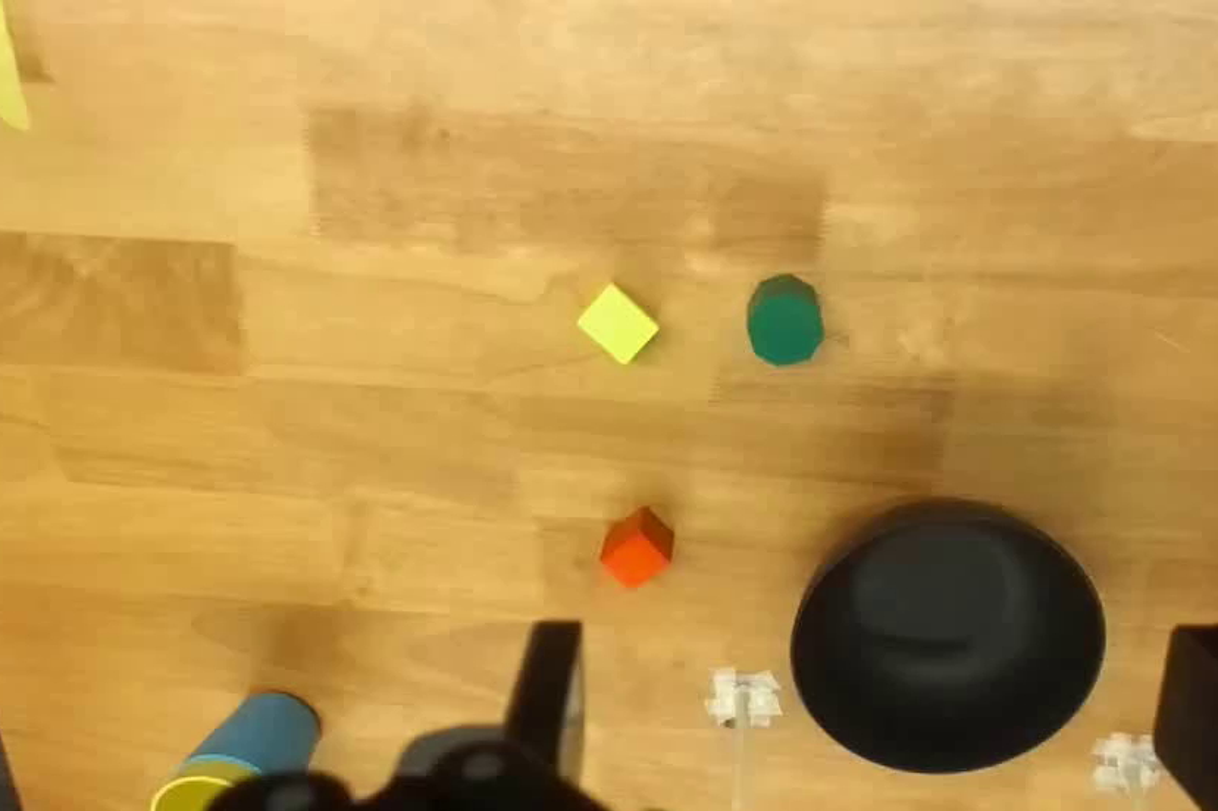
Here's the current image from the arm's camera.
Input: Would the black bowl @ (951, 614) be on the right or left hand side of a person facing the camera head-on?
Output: left
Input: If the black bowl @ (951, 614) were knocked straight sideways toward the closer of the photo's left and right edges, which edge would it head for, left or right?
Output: right
